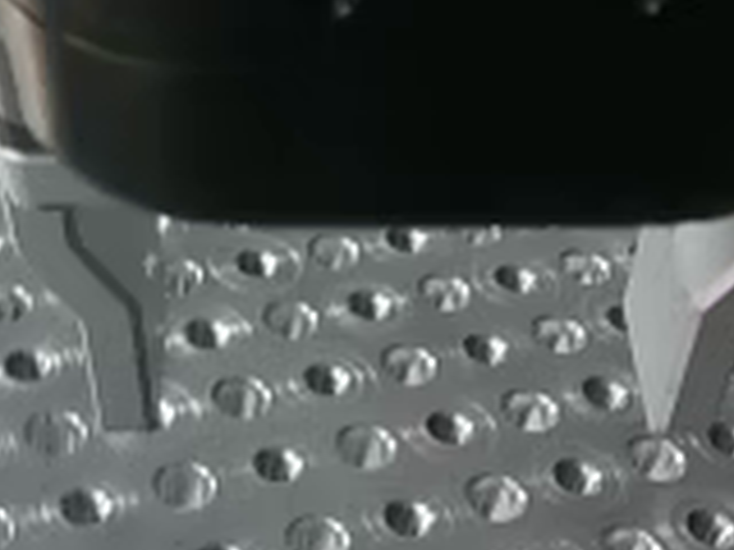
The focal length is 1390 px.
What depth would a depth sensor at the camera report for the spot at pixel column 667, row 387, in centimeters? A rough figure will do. 18 cm.
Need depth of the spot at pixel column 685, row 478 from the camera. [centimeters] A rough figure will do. 21 cm.
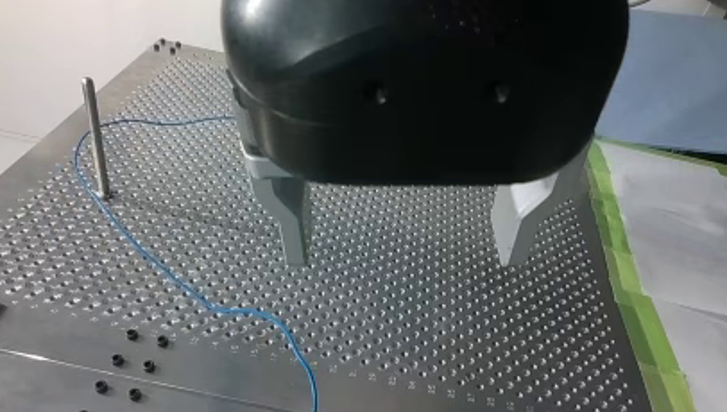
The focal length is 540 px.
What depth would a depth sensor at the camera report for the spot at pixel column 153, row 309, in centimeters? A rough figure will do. 56 cm.
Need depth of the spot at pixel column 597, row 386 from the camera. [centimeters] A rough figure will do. 57 cm.
